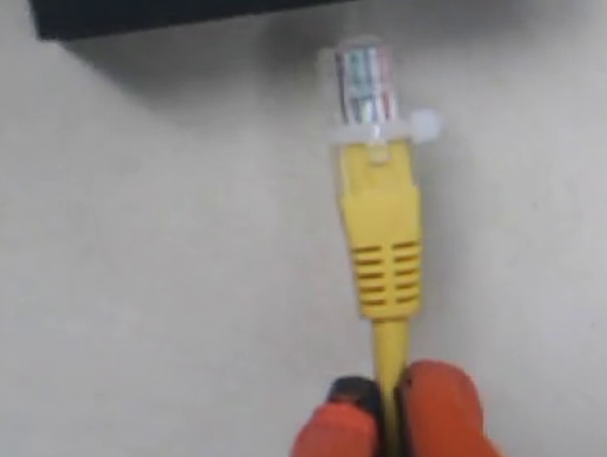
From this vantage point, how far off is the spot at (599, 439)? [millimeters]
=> The camera is 166 mm from the spot at (599, 439).
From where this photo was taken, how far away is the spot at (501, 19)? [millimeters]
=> 146 mm from the camera.
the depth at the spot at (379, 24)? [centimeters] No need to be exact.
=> Around 14 cm.
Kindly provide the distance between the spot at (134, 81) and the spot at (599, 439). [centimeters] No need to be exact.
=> Roughly 12 cm in a straight line.
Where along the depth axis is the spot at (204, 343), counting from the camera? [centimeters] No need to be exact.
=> 15 cm.
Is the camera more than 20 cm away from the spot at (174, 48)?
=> nope
